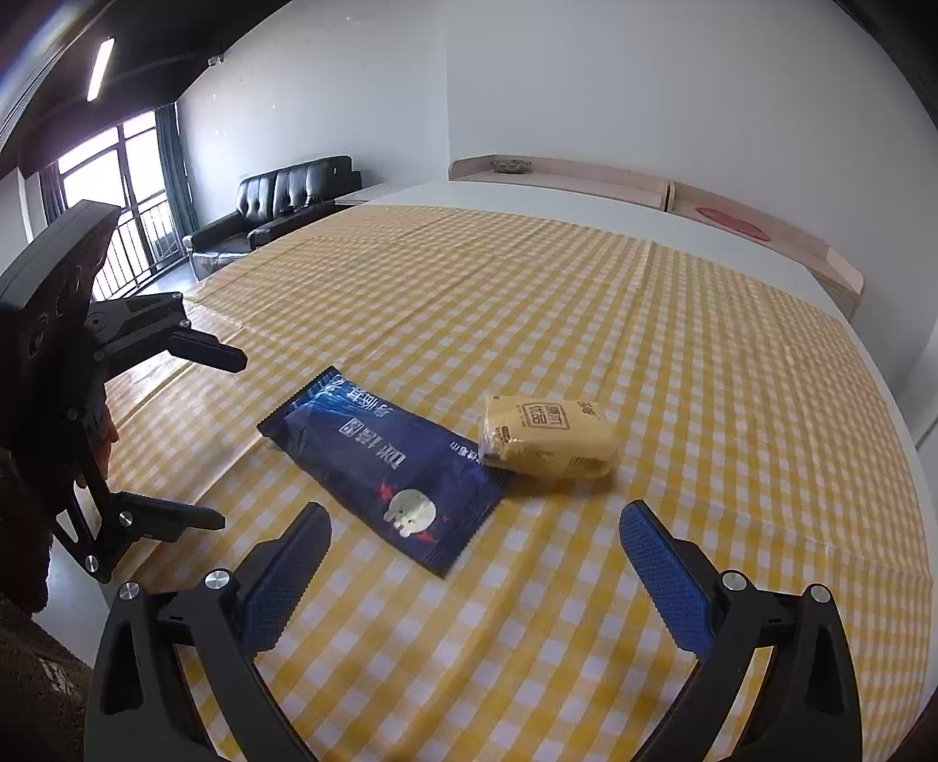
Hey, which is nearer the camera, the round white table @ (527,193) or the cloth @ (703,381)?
cloth
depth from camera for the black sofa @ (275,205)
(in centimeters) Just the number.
223.6
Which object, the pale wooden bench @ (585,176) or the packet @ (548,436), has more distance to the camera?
pale wooden bench
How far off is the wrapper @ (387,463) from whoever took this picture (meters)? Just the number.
0.200
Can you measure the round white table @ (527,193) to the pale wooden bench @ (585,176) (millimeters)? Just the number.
671
